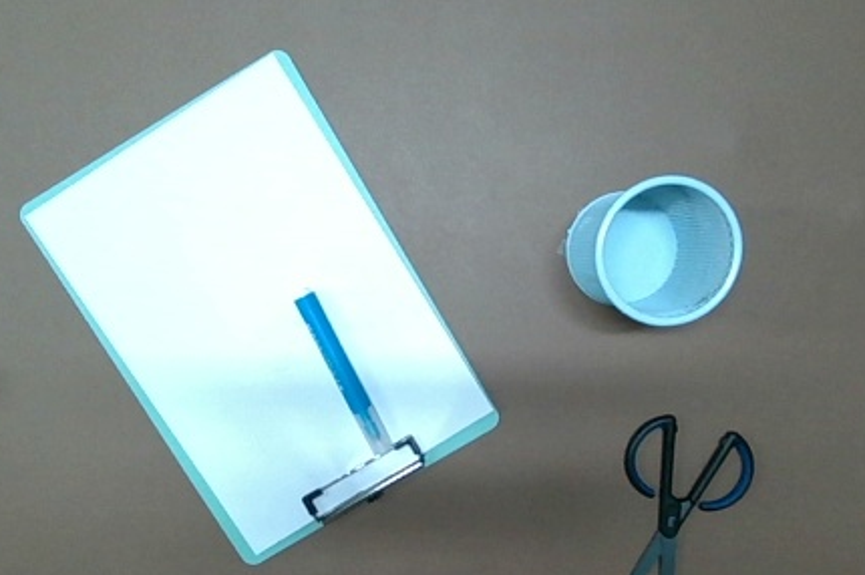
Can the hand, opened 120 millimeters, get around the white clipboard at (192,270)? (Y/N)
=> N
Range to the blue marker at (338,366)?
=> 554 millimeters
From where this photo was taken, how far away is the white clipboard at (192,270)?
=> 557 millimeters
